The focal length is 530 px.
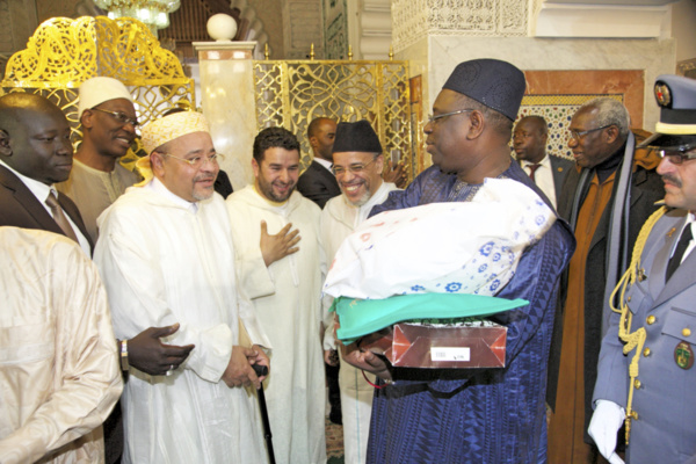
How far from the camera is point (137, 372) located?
2504mm

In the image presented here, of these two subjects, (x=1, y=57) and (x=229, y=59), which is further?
(x=1, y=57)

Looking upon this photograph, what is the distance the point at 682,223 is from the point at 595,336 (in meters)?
1.35

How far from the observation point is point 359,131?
11.4 ft

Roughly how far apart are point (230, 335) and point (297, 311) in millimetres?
890

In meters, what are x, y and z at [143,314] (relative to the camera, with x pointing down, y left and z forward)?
(0.37, 0.91, 2.36)

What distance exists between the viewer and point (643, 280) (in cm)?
200

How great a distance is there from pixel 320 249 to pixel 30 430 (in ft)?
7.57

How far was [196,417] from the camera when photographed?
2547 mm

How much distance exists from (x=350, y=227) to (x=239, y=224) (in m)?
0.72

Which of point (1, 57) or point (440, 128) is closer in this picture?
point (440, 128)

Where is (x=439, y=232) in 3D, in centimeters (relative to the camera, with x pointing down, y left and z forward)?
(0, -24, 142)

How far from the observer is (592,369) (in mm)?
3113

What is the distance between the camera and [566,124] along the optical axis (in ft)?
16.4

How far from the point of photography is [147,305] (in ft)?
7.78

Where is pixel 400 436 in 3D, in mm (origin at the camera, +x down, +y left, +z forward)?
(730, -188, 1905)

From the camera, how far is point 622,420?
203 centimetres

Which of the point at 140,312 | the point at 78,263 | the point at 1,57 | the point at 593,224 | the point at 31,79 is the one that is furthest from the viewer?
the point at 1,57

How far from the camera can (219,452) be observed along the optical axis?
102 inches

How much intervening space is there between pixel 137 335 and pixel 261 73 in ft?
12.4

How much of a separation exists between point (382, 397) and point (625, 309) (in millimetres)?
1009

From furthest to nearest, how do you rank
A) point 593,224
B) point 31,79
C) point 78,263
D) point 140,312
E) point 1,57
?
point 1,57
point 31,79
point 593,224
point 140,312
point 78,263
